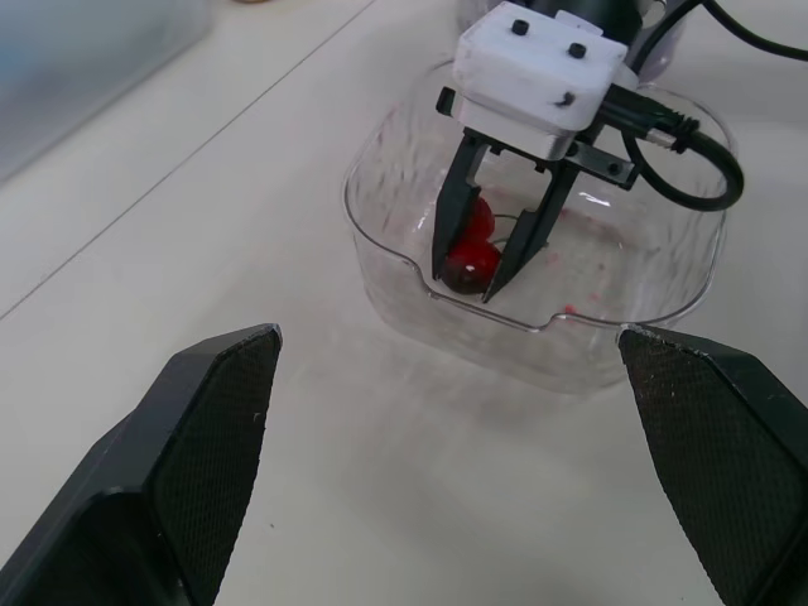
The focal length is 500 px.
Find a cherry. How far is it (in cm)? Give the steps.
Pixel: (470, 259)
Endpoints: (457, 292), (482, 241)
Span in the image = √((482 − 457)² + (292 − 241)²) = 57 px
Physical span ≈ 2.9 cm
Distance from the camera = focal length × physical span ÷ span in the image = 500 × 2.9 ÷ 57 = 25.4 cm
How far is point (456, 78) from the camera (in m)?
0.149
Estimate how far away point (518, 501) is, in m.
0.203
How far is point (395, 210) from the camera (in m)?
0.297
